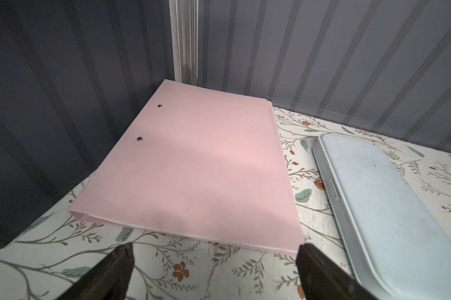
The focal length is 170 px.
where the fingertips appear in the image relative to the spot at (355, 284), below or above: above
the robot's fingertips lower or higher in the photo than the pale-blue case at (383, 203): lower
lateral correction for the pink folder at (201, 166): left
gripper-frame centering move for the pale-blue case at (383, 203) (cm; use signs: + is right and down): +18.3, +4.0
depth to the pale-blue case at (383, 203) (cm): 18.6
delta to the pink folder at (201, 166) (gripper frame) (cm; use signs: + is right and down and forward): -1.5, +3.0, +13.7
